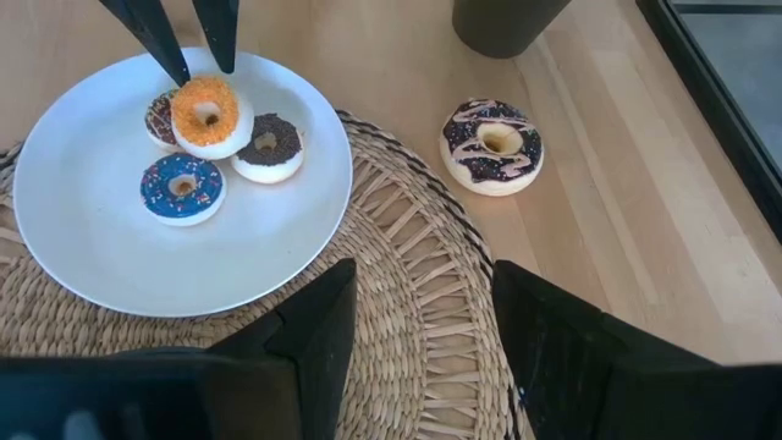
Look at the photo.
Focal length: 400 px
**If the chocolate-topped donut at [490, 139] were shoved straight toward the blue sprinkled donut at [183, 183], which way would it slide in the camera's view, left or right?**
left

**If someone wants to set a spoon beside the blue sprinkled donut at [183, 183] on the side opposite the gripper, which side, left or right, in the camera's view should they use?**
left

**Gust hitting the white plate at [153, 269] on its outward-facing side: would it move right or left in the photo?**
right

